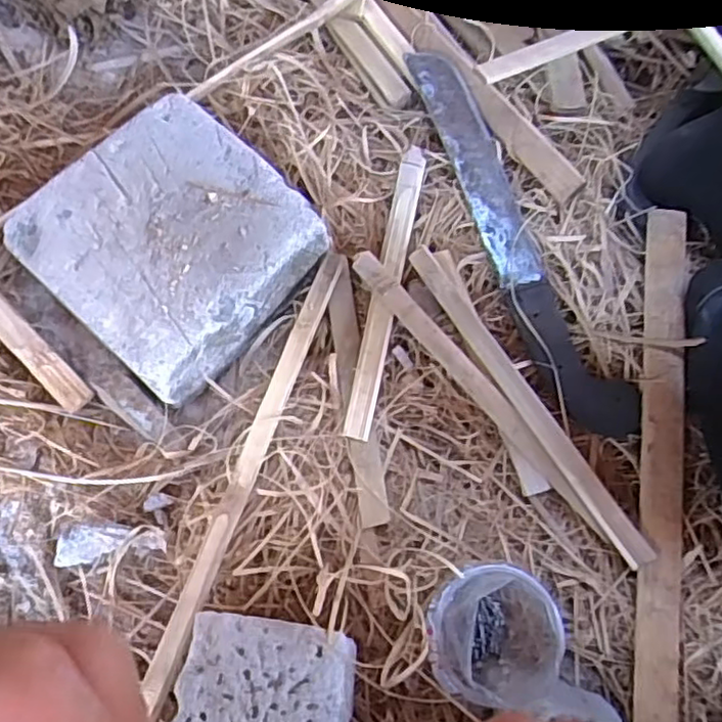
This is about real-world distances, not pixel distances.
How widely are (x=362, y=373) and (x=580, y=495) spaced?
193 mm

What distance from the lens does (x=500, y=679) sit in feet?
1.598

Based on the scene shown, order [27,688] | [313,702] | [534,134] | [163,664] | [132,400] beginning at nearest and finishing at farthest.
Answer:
[27,688]
[313,702]
[163,664]
[132,400]
[534,134]

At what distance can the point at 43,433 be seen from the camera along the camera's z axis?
0.560 meters

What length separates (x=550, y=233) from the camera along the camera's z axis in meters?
0.579

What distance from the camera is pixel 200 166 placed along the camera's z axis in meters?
0.569

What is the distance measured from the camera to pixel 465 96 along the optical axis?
62.4 cm

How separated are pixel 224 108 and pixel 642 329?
445mm

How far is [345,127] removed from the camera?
0.646 meters

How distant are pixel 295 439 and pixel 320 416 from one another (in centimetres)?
2.8

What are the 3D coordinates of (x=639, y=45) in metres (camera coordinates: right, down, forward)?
(0.283, -0.320, 0.682)

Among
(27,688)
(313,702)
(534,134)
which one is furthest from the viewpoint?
(534,134)

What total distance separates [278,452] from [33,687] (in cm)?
42.8

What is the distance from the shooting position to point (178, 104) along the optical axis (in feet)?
1.960

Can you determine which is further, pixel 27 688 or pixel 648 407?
pixel 648 407

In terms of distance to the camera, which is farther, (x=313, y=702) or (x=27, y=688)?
(x=313, y=702)

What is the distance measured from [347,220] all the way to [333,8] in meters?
0.221

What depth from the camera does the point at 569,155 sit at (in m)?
0.605

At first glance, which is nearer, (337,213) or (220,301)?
(220,301)

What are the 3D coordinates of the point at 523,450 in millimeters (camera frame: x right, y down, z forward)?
(126, 70, 521)

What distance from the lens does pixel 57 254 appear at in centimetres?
53.8

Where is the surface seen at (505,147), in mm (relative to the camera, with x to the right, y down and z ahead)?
(130, -191, 601)

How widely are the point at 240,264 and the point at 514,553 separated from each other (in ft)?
1.050
